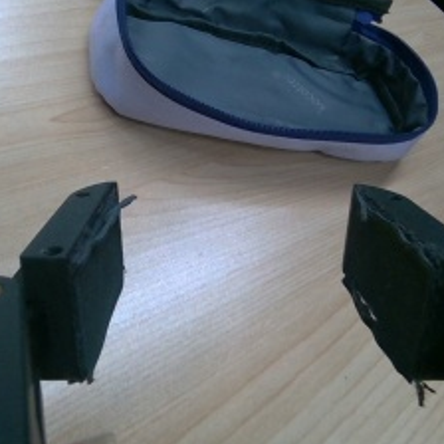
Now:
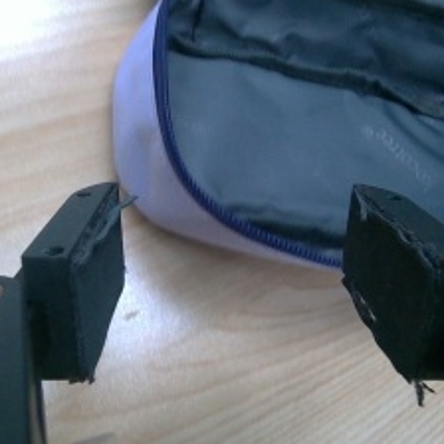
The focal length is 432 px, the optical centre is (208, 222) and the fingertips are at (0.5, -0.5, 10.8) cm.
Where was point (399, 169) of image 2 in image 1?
[299, 98]
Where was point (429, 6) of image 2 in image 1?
out of view
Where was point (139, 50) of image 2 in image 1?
[106, 9]
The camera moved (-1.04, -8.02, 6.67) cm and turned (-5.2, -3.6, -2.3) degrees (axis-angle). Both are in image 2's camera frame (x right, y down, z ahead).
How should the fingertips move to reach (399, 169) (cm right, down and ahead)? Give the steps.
In image 1: (299, 98)
Lens distortion: small
Without the rotation = (299, 98) rotated by (5.2, 3.6, 2.3) degrees = (337, 56)
Shift in y = 56 - 169 = -113 px
Pixels from centre = 56 - 222 = -166 px
Depth = (focal length × move down - pixels from centre × move ahead) / shift = (432 × (-8.02) - (-166) × 6.67) / (-113) = (-3464.64 - (-1107.22)) / (-113) = -2357.42 / (-113) = 20.9 cm
Right of the camera = (x - centre x) × depth / focal length = (399 - 208) × 20.9 / 432 = 9.2 cm
Down from the camera = (y - centre y) × depth / focal length = (169 - 222) × 20.9 / 432 = -2.6 cm
Offset = (right, down, depth) - fingertips = (9.2, -2.6, 20.9) - (0.5, -0.5, 10.8) = (8.7, -2.1, 10.1) cm
Would closing now pinch that exact spot? no
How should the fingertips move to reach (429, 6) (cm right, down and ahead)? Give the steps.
In image 1: out of view, so can't triangulate
Estimated depth ≈ 21.3 cm
Right of the camera ≈ 11.0 cm
Down from the camera ≈ -10.8 cm
Offset = (right, down, depth) - fingertips = (11.0, -10.8, 21.3) - (0.5, -0.5, 10.8) = (10.5, -10.3, 10.5) cm
Would closing now pinch that exact spot? no
